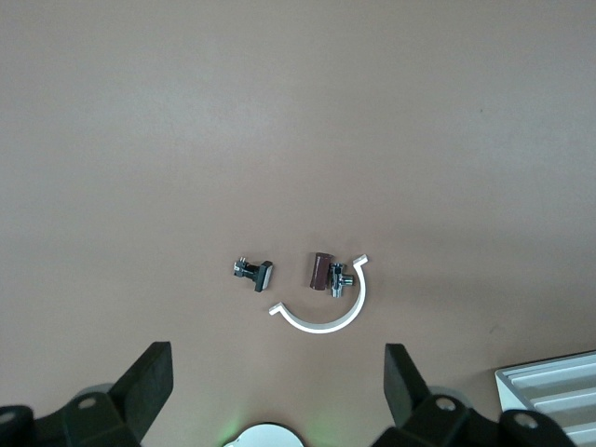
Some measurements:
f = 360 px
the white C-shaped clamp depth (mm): 652
